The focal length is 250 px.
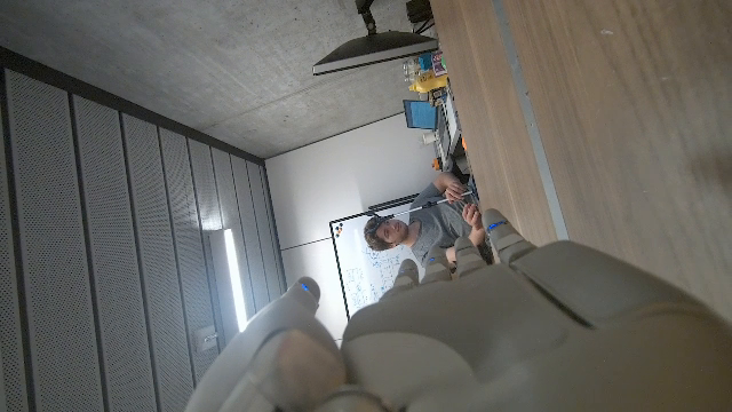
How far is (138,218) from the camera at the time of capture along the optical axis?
133.9cm

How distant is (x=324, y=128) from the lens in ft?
7.24

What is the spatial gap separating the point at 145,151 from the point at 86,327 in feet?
2.84

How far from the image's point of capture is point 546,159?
0.23 metres

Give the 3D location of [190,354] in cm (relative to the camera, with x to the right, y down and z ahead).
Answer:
(-100.7, 70.9, 144.3)

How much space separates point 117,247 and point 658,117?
5.724ft

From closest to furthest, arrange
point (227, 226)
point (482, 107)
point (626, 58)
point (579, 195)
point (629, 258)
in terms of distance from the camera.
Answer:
1. point (626, 58)
2. point (629, 258)
3. point (579, 195)
4. point (482, 107)
5. point (227, 226)

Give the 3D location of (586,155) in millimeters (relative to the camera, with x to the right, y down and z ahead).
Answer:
(151, -40, 175)

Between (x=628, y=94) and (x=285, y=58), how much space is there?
1.55 m

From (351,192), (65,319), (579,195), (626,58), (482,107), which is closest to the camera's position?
(626,58)

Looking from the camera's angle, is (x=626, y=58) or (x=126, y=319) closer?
(x=626, y=58)

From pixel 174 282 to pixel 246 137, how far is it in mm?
1125

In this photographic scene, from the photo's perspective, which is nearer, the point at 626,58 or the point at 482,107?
the point at 626,58

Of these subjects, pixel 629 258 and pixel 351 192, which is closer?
pixel 629 258

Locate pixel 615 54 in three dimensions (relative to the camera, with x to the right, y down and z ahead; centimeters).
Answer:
(13.4, -8.1, 13.6)

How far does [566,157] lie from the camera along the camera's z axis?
196 millimetres

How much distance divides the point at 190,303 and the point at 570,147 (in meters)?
1.86

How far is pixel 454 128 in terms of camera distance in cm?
127.3

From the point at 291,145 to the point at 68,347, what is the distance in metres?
1.80

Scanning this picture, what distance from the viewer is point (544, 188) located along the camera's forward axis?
0.24 meters

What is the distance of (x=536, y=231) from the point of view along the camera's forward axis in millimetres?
277

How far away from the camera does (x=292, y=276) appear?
2.45 meters

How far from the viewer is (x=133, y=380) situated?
116.9cm
